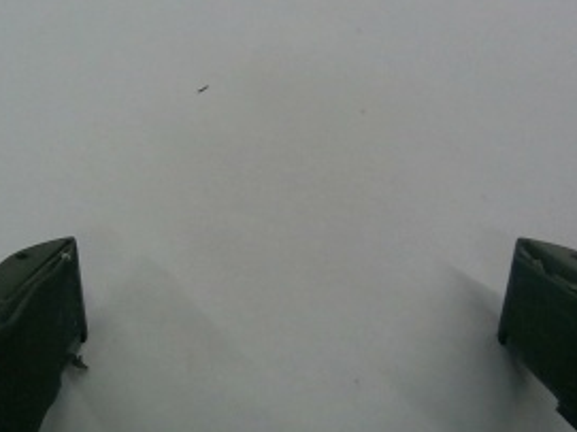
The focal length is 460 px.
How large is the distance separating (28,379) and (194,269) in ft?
0.148

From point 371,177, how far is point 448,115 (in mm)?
32

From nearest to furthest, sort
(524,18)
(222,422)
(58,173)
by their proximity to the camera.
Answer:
(222,422)
(58,173)
(524,18)

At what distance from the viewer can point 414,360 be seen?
99mm

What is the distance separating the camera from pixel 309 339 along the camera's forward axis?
0.099 metres

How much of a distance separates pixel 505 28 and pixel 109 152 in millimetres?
128

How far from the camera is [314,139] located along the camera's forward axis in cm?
12.6

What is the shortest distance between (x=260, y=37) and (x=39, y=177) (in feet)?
0.255

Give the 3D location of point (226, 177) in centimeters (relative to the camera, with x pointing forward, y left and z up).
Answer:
(11.8, 1.6, 1.0)

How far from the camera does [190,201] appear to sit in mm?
114

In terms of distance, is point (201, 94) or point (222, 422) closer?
point (222, 422)

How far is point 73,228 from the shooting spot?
108mm

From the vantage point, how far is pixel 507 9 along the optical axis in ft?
0.522

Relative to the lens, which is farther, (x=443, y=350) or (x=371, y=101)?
(x=371, y=101)

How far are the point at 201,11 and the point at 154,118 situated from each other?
4.6cm

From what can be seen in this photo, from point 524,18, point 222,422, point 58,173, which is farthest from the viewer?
point 524,18

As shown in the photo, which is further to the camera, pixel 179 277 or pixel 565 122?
pixel 565 122

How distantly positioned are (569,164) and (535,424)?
6.9 centimetres

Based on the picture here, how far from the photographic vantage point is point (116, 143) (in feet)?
0.398

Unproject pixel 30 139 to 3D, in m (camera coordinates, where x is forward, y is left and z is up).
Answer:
(0.120, 0.070, 0.021)

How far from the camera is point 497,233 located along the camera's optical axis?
0.382 ft

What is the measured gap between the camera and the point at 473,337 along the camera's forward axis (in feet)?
0.337

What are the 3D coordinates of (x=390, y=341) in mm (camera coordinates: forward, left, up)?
(101, -22, -27)
